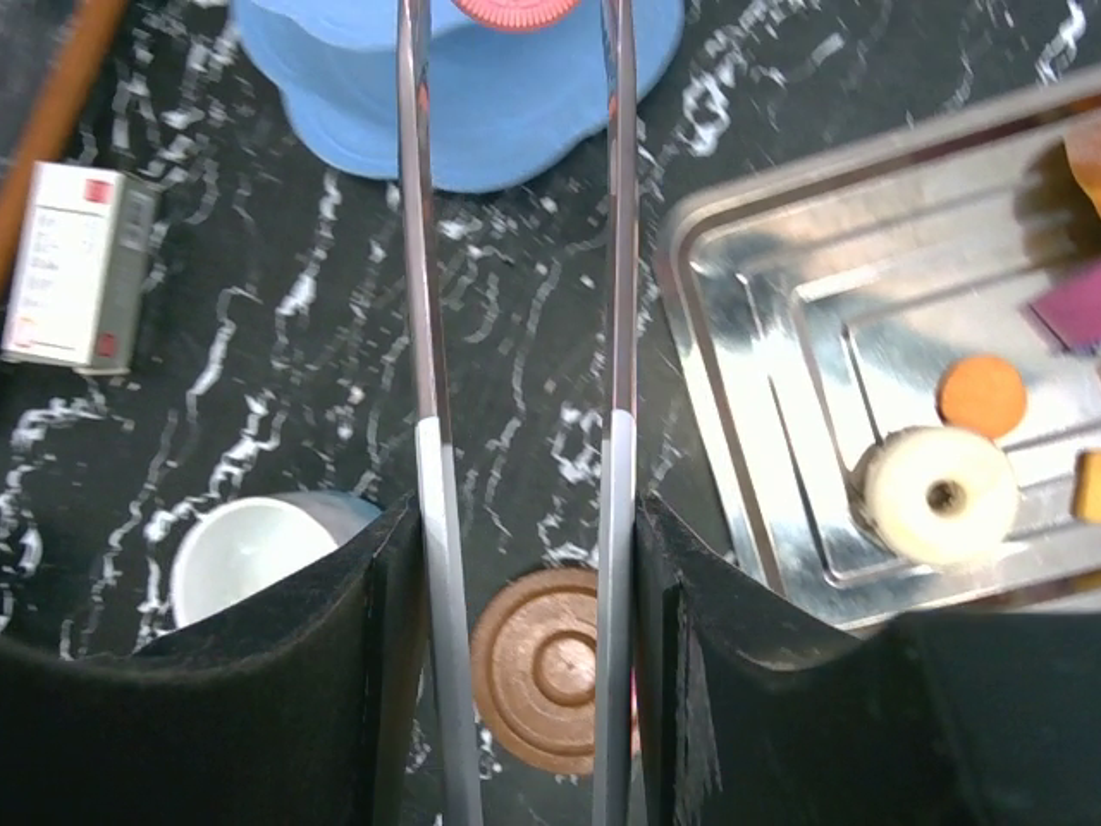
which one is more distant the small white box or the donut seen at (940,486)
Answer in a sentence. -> In this photo, of the small white box and the donut seen at (940,486), the more distant one is the small white box.
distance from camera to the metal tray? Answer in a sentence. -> The distance between the lens and the metal tray is 39.1 cm.
